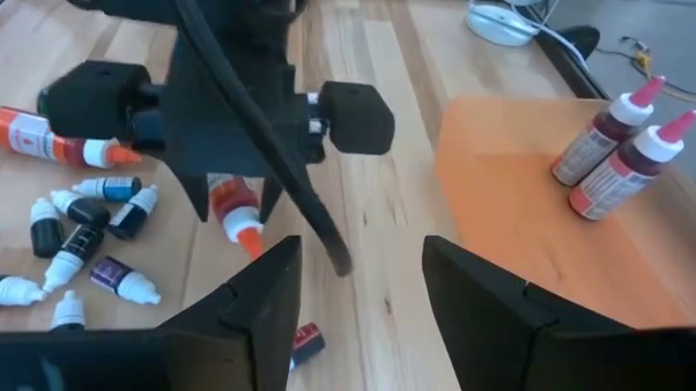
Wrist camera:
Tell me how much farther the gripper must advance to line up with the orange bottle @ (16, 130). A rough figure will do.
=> 19 cm
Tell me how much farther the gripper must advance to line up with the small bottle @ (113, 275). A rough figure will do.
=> 12 cm
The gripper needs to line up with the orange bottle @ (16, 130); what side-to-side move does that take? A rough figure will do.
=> 26 cm to the left
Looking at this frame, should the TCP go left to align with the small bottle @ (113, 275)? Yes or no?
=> yes
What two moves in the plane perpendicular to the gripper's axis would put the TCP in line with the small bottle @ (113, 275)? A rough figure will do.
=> 15 cm to the left and 9 cm down
